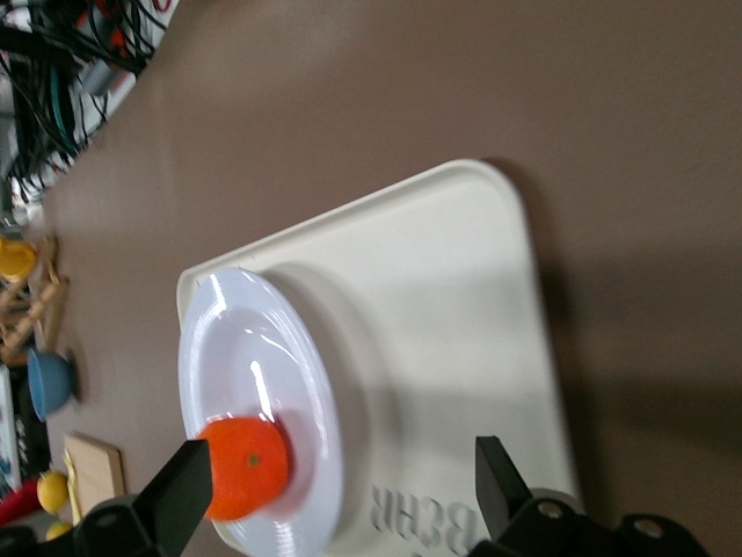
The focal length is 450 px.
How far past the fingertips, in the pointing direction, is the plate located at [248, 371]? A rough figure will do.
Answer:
20cm
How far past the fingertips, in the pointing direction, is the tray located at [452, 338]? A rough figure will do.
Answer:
8cm
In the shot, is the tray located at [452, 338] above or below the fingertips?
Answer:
above
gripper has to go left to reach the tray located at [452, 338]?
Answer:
no
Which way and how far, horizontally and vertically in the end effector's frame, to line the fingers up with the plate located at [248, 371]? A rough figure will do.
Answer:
left: 9cm; down: 4cm
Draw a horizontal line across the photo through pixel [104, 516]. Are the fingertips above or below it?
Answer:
above
